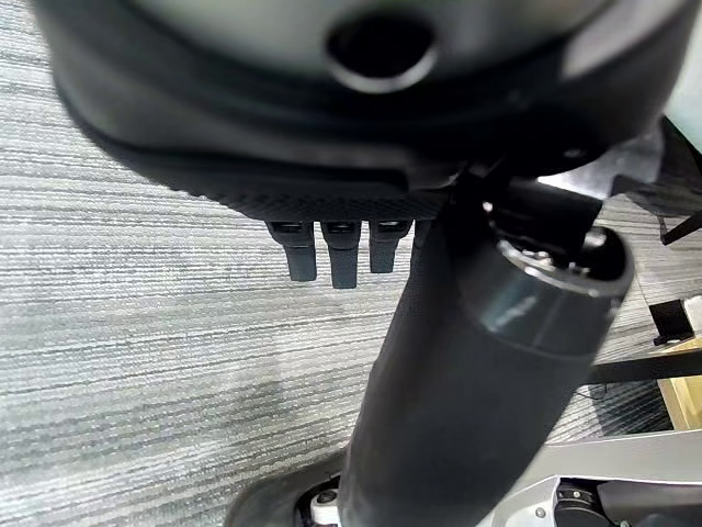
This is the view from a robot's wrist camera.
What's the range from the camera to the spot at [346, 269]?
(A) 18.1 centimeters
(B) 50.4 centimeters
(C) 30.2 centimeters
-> (A)
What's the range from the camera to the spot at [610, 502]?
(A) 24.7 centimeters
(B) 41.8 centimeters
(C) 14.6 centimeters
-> (C)
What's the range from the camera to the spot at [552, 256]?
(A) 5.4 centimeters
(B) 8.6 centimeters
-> (A)
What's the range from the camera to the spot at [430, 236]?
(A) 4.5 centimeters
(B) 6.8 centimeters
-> (B)
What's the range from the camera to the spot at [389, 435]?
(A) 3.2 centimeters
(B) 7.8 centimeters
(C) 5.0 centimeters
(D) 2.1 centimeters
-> (B)
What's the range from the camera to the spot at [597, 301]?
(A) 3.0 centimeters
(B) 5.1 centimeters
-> (B)
